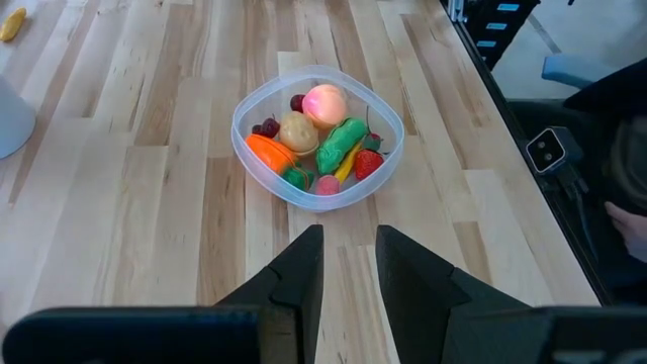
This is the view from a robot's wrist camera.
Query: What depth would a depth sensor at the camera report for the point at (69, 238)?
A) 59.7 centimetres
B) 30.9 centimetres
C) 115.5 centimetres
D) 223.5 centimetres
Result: B
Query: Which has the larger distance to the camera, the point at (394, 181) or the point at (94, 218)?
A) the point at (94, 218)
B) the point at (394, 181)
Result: B
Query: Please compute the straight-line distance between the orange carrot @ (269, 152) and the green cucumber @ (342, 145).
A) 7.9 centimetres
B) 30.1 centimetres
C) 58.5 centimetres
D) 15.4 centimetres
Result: A
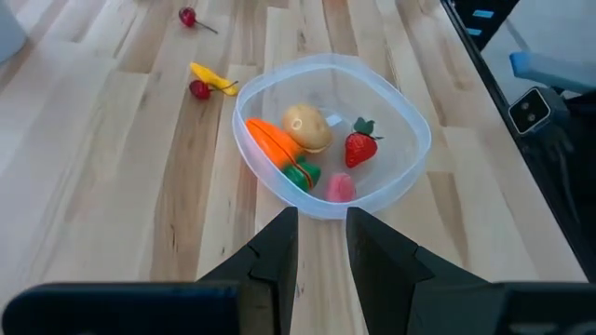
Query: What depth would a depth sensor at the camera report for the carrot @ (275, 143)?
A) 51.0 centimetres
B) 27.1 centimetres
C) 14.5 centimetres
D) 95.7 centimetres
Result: B
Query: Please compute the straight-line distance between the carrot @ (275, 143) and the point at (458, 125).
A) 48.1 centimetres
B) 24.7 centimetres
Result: B
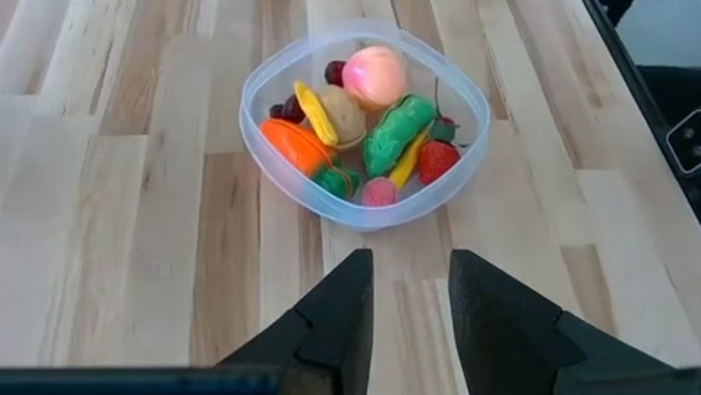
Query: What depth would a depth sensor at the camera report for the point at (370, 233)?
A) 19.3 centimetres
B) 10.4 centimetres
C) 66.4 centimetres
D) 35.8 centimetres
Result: D
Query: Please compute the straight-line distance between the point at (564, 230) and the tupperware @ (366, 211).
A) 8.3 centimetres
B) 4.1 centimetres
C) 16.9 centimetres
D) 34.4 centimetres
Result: C
